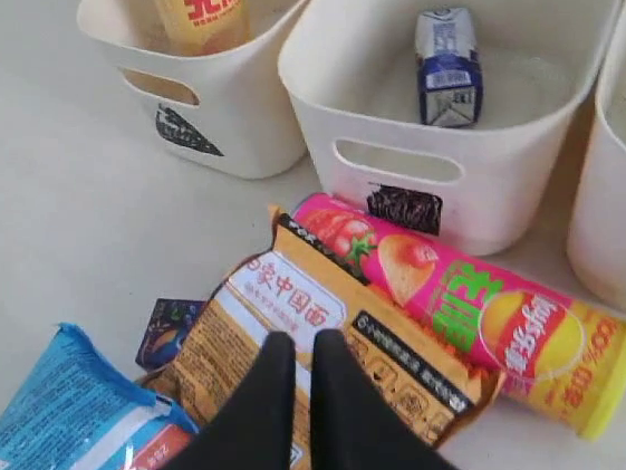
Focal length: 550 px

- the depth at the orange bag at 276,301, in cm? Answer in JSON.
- {"result_cm": 32.7}
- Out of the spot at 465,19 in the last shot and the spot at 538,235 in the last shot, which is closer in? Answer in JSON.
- {"result": "spot at 538,235 in the last shot"}
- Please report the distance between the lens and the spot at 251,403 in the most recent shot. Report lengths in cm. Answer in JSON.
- {"result_cm": 8.6}
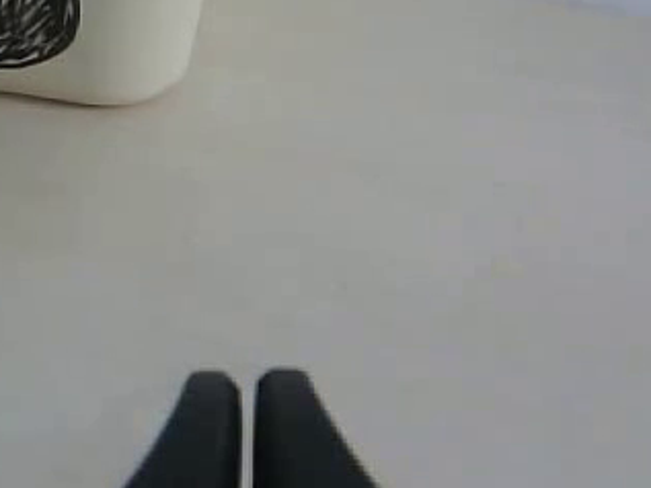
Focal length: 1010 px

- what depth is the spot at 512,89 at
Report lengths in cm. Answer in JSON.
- {"result_cm": 58.1}
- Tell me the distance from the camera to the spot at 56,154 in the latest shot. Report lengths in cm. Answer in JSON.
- {"result_cm": 44.3}
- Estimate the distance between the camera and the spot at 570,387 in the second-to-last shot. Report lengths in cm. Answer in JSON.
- {"result_cm": 27.9}
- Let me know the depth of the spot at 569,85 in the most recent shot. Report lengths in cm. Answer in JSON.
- {"result_cm": 60.0}
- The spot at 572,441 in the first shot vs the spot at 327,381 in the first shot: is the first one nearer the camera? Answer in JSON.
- {"result": false}
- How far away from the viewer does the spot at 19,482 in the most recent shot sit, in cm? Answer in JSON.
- {"result_cm": 31.3}
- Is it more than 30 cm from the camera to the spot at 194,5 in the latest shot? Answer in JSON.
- {"result": true}
